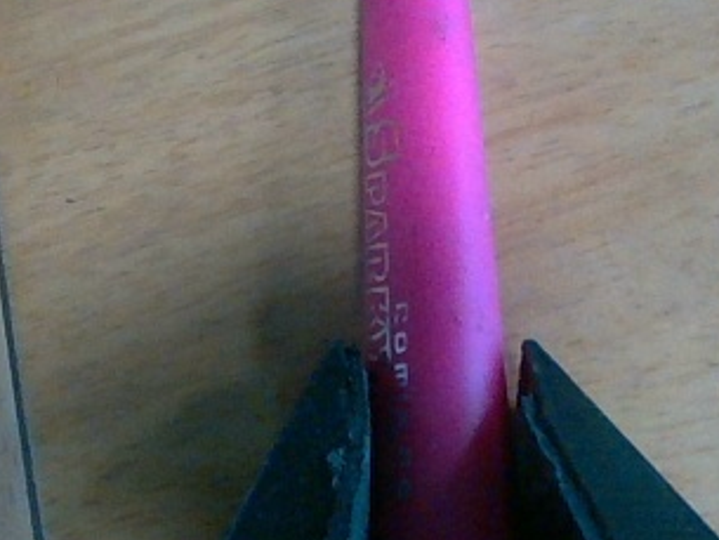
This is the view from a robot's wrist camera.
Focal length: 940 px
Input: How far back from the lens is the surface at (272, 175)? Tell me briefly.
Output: About 4.9 inches from the camera.
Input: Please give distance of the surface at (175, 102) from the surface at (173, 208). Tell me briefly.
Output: roughly 0.7 inches
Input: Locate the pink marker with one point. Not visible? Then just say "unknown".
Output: (418, 312)
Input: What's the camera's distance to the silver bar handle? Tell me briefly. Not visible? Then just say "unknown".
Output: unknown
